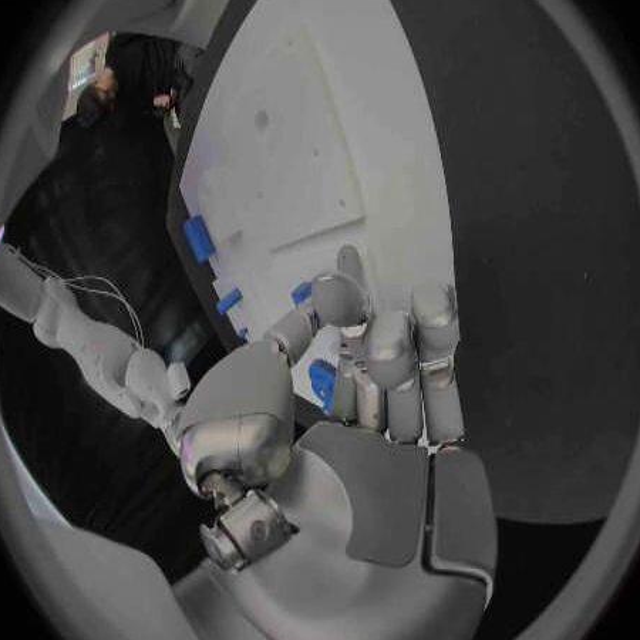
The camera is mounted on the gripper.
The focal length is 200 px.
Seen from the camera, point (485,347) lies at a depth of 10 cm.
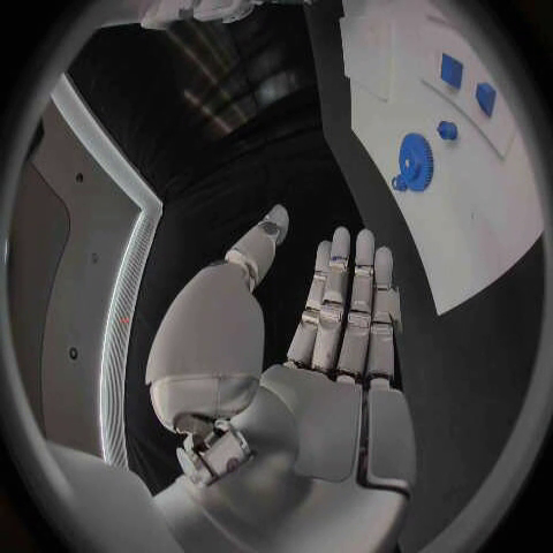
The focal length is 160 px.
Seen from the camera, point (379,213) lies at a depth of 30 cm.
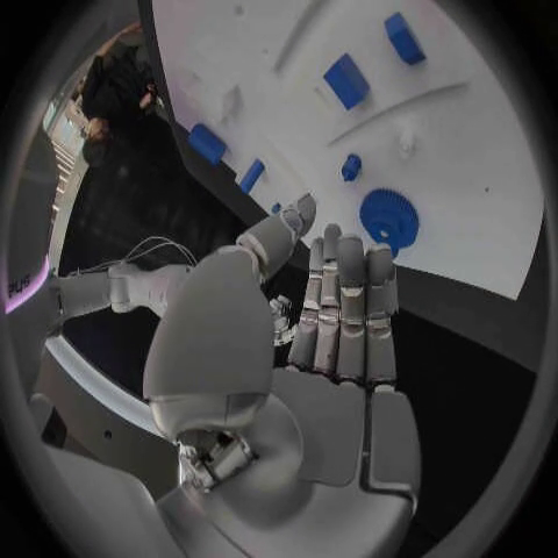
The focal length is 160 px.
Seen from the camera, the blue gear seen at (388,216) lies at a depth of 11 cm.
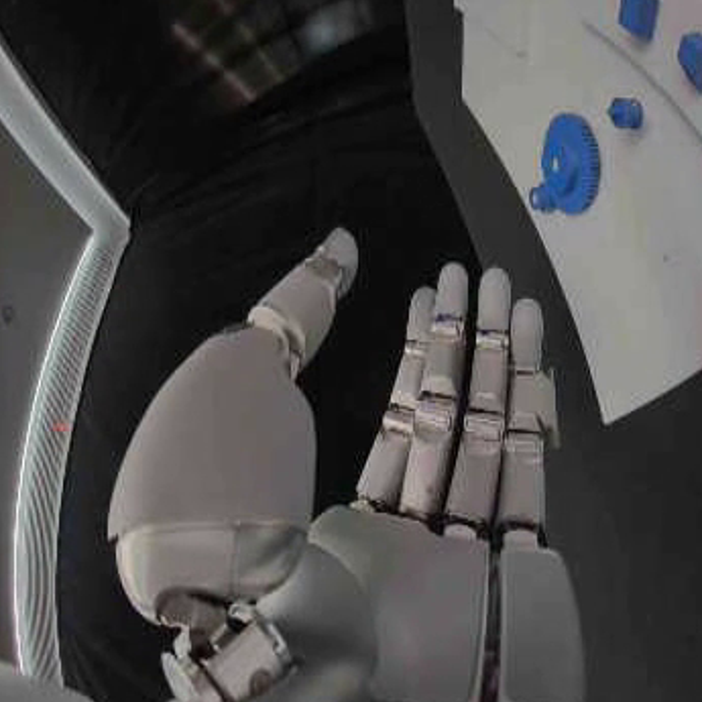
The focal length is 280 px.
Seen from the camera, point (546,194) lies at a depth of 18 cm.
